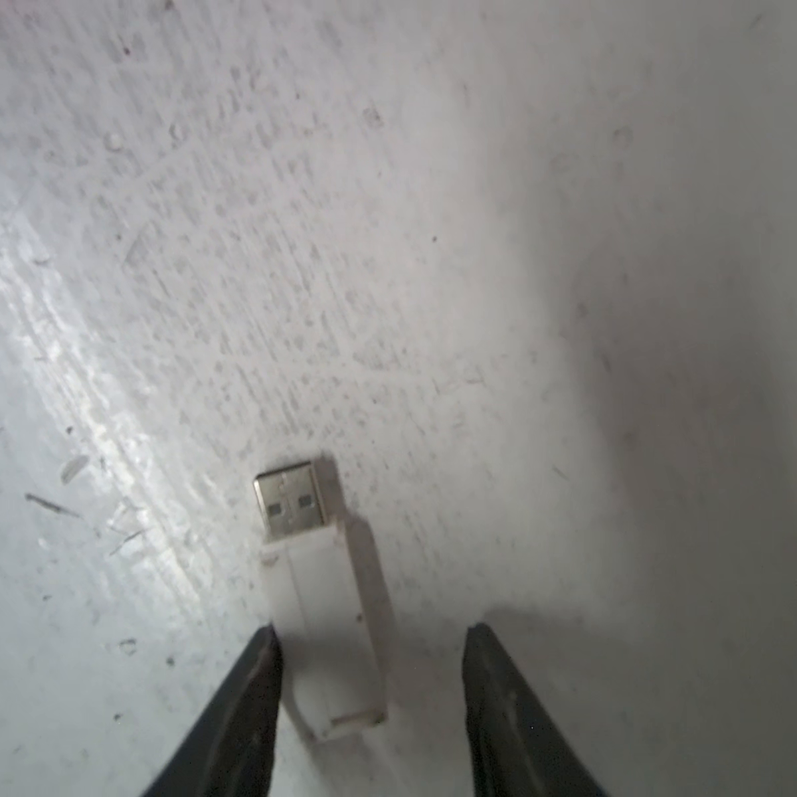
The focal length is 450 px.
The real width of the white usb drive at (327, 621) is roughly 1.8 cm.
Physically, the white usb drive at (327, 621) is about 5.5 cm in length.
